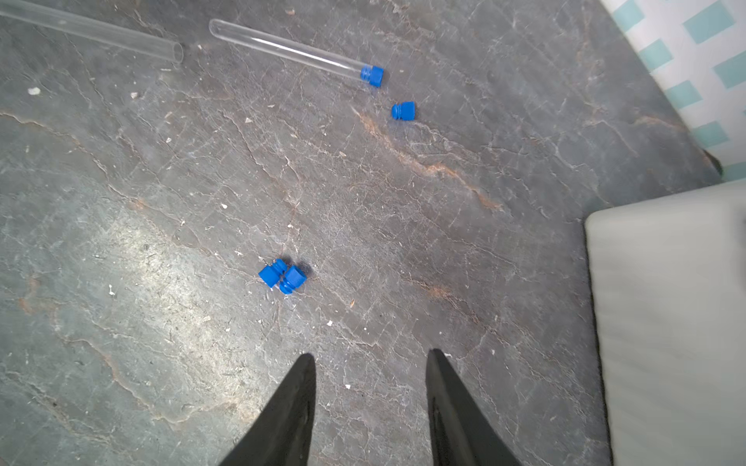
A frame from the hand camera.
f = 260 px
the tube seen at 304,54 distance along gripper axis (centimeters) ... 23.5
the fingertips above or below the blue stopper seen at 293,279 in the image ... below
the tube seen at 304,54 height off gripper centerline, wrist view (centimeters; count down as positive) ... -11.4
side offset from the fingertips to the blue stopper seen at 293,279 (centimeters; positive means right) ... -6.3
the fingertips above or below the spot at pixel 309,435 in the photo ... above
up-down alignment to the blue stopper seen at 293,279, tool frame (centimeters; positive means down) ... 4.7
